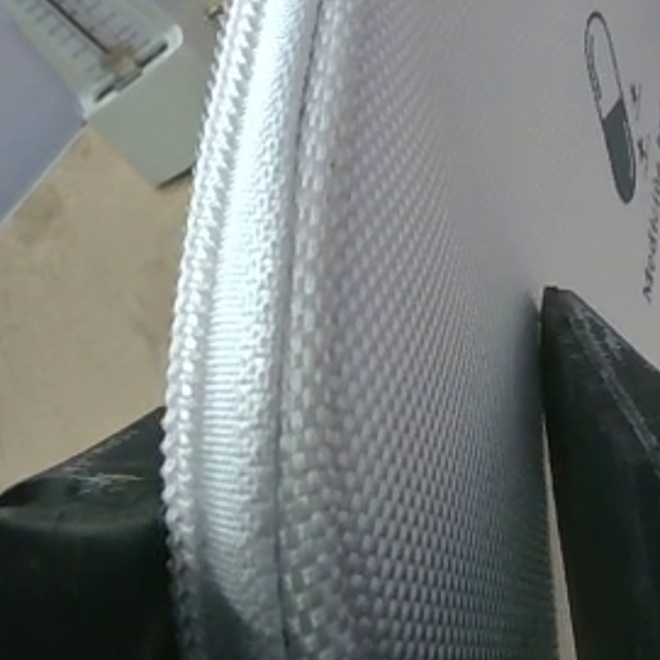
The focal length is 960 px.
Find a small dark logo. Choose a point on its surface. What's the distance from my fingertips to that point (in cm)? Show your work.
Where the fingertips would meet: pixel (441, 310), depth ≈ 14.9 cm
Small dark logo: pixel (595, 35), depth ≈ 18.7 cm
Forward = object depth - fingertip depth = 18.7 - 14.9 = 3.8 cm
Right of the fingertips ≈ 3.0 cm
Down from the fingertips ≈ -4.9 cm
Total distance = √(forward² + right² + down²) = √(3.8² + 3.0² + (-4.9)²) = 6.9 cm
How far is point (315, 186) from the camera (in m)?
0.09
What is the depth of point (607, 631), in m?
0.09
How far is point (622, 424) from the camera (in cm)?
9.0
